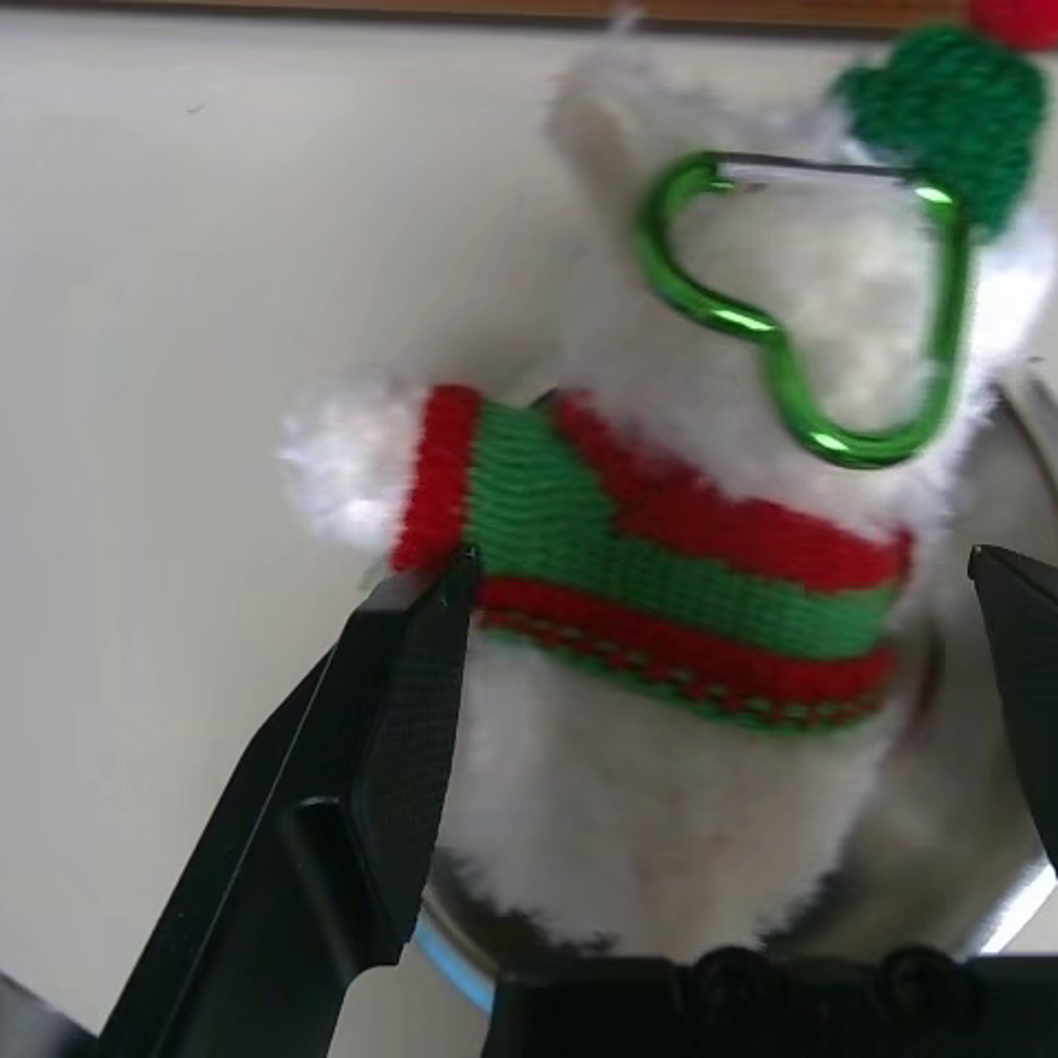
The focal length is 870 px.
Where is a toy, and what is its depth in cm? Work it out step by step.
Location: (691, 688)
Opposite edges: (491, 901), (748, 113)
Size in the image = √((748 - 491)² + (901 - 113)²) = 829 px
Actual size ≈ 11.9 cm
Distance from the camera = focal length · actual size / size in the image = 870 · 11.9 / 829 = 12.5 cm
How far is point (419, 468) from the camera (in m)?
0.122
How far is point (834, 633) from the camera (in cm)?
12.0
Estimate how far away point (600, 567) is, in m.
0.122
